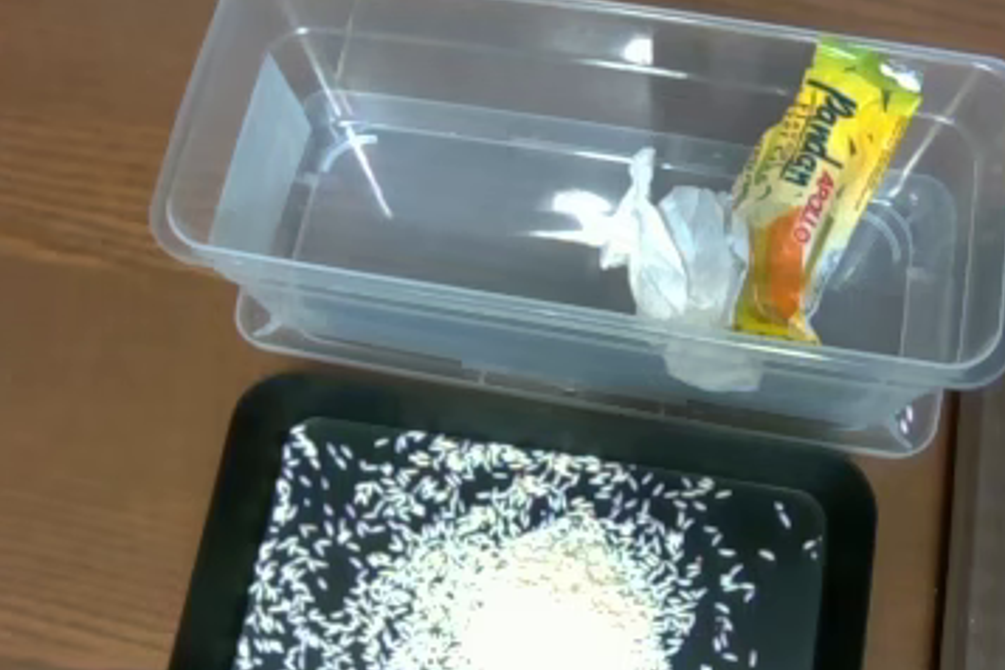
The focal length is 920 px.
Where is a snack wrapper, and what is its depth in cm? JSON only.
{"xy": [806, 187], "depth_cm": 38.1}
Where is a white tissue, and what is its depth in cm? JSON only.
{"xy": [679, 249], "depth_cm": 38.6}
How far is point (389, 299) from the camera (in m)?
0.339
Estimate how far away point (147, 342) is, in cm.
44.2
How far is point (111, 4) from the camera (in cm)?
49.2
